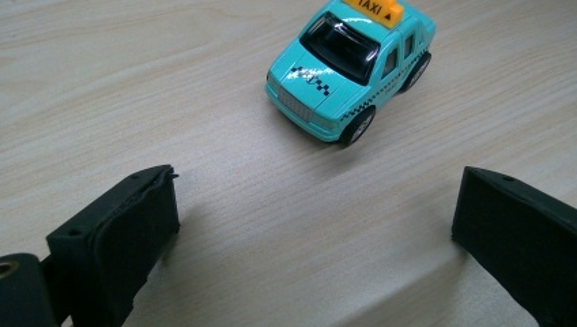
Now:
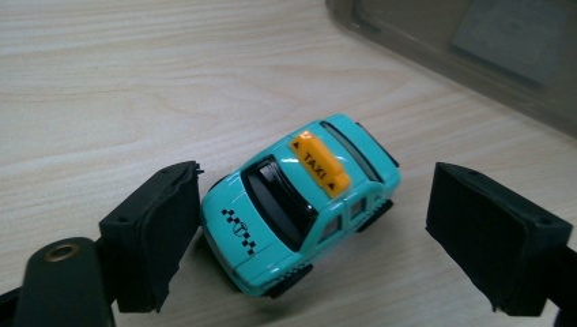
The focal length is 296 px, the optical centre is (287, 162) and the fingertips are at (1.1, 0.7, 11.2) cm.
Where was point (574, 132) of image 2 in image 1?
out of view
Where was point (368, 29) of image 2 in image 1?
out of view
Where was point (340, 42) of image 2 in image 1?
out of view
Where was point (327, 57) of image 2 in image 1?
out of view
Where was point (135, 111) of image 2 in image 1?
[198, 22]
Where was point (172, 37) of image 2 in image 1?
out of view
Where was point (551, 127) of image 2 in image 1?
out of view
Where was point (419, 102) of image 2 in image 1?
out of view
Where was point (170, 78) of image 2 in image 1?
out of view
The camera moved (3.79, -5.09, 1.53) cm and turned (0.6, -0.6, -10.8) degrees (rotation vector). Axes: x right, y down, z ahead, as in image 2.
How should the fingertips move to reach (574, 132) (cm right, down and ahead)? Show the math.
Match in image 1: out of view, so can't triangulate
Estimated depth ≈ 14.2 cm
Right of the camera ≈ 14.0 cm
Down from the camera ≈ -1.4 cm
From the fingertips = (right, down, depth) − fingertips = (14.0, -1.4, 14.2) − (1.1, 0.7, 11.2) = (12.9, -2.1, 3.0) cm
Between the fingers? no
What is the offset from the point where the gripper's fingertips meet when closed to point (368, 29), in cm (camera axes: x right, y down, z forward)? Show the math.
Match in image 1: out of view, so can't triangulate
Estimated depth ≈ 16.2 cm
Right of the camera = (x − centre x) × depth ÷ focal length = (368 − 287) × 16.2 ÷ 296 = 4.4 cm
Down from the camera = (y − centre y) × depth ÷ focal length = (29 − 162) × 16.2 ÷ 296 = -7.3 cm
From the fingertips = (right, down, depth) − fingertips = (4.4, -7.3, 16.2) − (1.1, 0.7, 11.2) = (3.3, -8.0, 5.0) cm
Between the fingers? no
